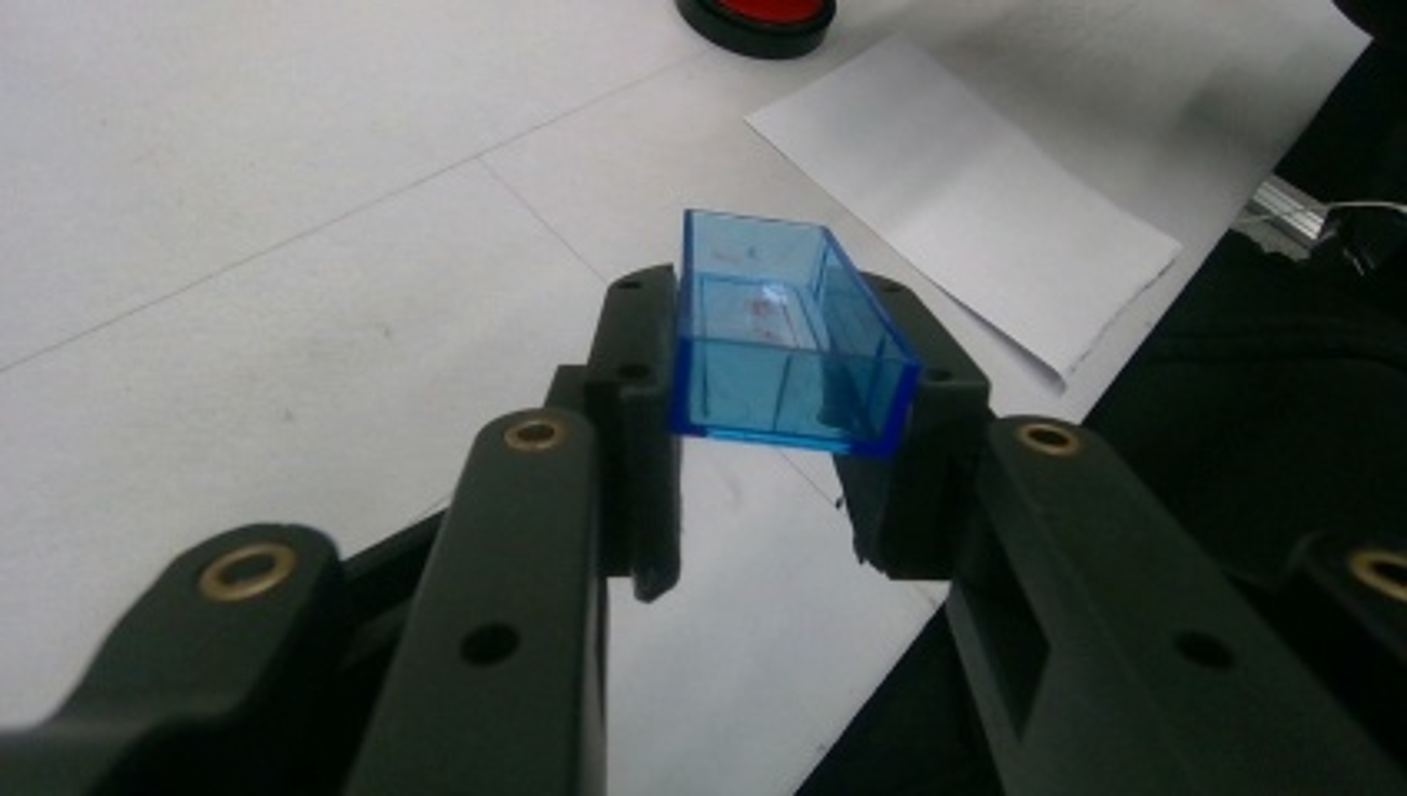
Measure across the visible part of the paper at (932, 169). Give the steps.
True size ~ 14.7 cm
Endpoints: (818, 83), (1117, 310)
Size in the image = sqrt((1117 - 818)**2 + (310 - 83)**2) = 375 px
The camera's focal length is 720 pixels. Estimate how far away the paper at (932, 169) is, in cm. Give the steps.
Depth = focal length * true size / size in the image = 720 * 14.7 / 375 = 28.2 cm
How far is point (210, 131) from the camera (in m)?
0.22
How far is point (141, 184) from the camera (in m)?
0.20
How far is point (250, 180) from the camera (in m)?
0.21
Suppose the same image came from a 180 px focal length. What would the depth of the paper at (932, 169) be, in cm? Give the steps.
Depth = focal length * true size / size in the image = 180 * 14.7 / 375 = 7.1 cm
